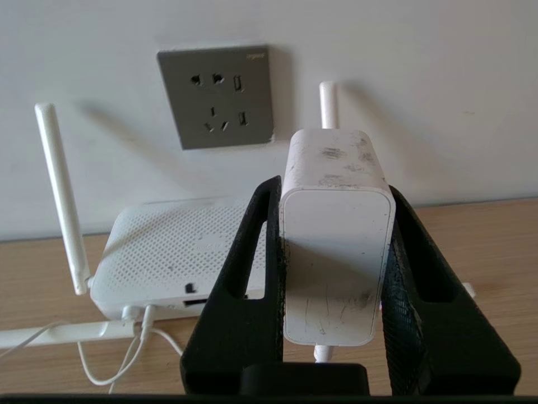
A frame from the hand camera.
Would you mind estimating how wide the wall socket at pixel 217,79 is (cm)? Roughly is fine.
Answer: About 8 cm.
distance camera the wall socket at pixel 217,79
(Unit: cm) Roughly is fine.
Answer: Somewhere near 29 cm.
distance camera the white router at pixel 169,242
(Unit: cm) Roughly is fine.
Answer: It's roughly 33 cm from the lens.
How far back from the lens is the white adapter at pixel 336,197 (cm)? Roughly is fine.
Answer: It's 9 cm away.
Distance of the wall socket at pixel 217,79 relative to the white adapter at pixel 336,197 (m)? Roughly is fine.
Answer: The distance is about 0.24 m.
